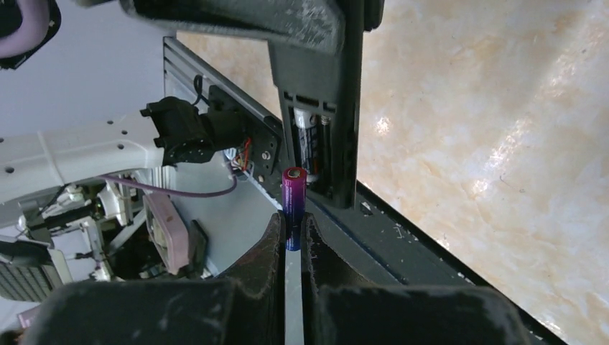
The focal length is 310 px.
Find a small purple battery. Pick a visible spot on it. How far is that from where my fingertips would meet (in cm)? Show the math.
Where the fingertips would meet: at (296, 217), depth ~ 14.9 cm
Small purple battery: at (294, 174), depth ~ 12.9 cm
Ahead = object depth - fingertip depth = 12.9 - 14.9 = -2.0 cm
Right of the fingertips ~ 0.0 cm
Down from the fingertips ~ -2.1 cm
Distance = sqrt(ahead**2 + right**2 + down**2) = sqrt((-2.0)**2 + 0.0**2 + (-2.1)**2) = 2.9 cm
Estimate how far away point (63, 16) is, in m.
0.526
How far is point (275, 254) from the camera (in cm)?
9.2
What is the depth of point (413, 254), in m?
0.340
